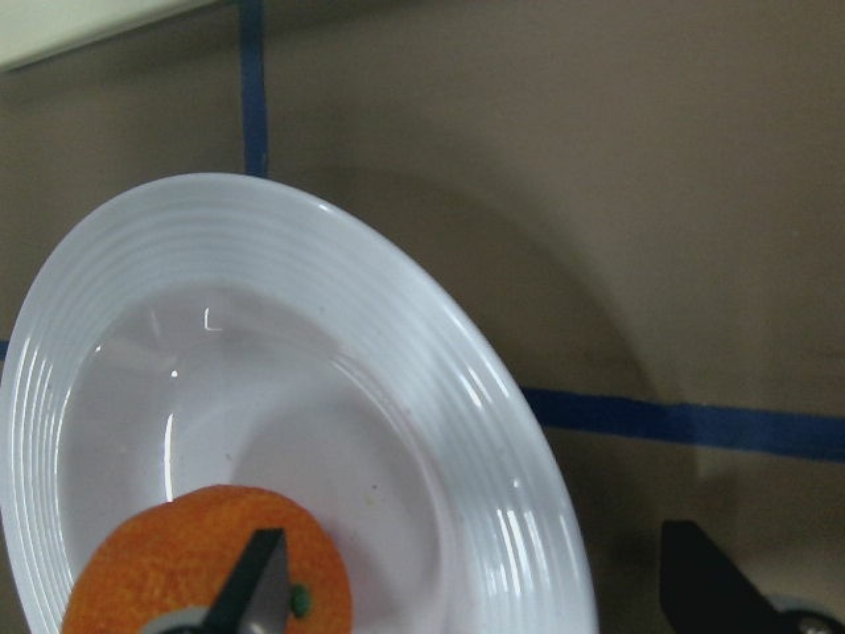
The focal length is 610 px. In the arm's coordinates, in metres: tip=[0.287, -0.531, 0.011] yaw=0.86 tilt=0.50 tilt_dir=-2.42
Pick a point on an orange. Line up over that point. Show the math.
Orange: at (168, 560)
Where the gripper would land: (470, 538)
Error right in the image ≈ -0.061 m
Error up in the image ≈ 0.000 m
Image right, in the arm's axes = (cos(yaw), sin(yaw)) = (cos(0.86), sin(0.86)) = (0.652, 0.758)
Image up, in the arm's axes = (-sin(yaw), cos(yaw)) = (-0.758, 0.652)
Move = error right × image right + error up × image up = -0.061 × (0.652, 0.758) + 0.000 × (-0.758, 0.652) = (-0.040, -0.046) m
New position = tip + move = (0.287, -0.531) + (-0.040, -0.046) = (0.247, -0.577) m
Distance to move = √((-0.040)² + (-0.046)²) = 0.061 m
Lined up before the move (within 0.02 m)? 0.061 ≥ 0.02, so no
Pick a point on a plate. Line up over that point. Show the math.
Plate: at (221, 329)
Where the gripper would land: (470, 538)
Error right in the image ≈ -0.081 m
Error up in the image ≈ 0.054 m
Image right, in the arm's axes = (cos(yaw), sin(yaw)) = (cos(0.86), sin(0.86)) = (0.652, 0.758)
Image up, in the arm's axes = (-sin(yaw), cos(yaw)) = (-0.758, 0.652)
Move = error right × image right + error up × image up = -0.081 × (0.652, 0.758) + 0.054 × (-0.758, 0.652) = (-0.094, -0.026) m
New position = tip + move = (0.287, -0.531) + (-0.094, -0.026) = (0.193, -0.557) m
Distance to move = √((-0.094)² + (-0.026)²) = 0.098 m
Lined up before the move (within 0.02 m)? 0.098 ≥ 0.02, so no
